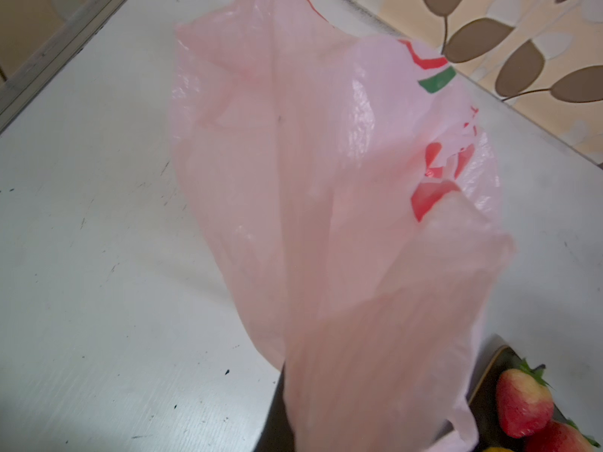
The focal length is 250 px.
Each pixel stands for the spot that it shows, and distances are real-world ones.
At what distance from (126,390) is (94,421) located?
3.1 centimetres

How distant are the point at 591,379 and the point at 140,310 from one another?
646mm

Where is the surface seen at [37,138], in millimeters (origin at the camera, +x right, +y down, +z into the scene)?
(-279, -86, 268)

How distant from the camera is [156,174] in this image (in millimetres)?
291

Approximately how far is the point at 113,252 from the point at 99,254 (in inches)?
0.48

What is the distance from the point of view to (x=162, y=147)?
30.0 cm

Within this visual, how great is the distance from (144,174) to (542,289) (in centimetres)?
60.3

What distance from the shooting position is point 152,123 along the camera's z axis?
11.96 inches

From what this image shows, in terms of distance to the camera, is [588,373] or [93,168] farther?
[588,373]

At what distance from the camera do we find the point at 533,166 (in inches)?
18.73

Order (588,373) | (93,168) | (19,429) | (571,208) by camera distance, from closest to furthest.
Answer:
(19,429)
(93,168)
(588,373)
(571,208)

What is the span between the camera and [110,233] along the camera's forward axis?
0.869 feet

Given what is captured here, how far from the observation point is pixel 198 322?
0.873 feet

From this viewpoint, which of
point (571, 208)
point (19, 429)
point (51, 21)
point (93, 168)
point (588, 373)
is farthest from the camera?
point (571, 208)

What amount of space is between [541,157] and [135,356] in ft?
2.36

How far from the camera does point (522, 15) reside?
407 mm

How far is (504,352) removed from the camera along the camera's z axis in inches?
13.16

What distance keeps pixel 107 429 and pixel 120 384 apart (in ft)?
0.11

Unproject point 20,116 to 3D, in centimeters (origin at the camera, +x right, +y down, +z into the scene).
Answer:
(-29.8, -10.8, 26.9)

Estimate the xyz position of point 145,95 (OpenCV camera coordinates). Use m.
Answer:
(-0.191, -0.149, 0.310)

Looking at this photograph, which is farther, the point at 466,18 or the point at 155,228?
the point at 466,18

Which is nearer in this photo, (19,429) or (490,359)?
(19,429)

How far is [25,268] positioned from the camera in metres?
0.24
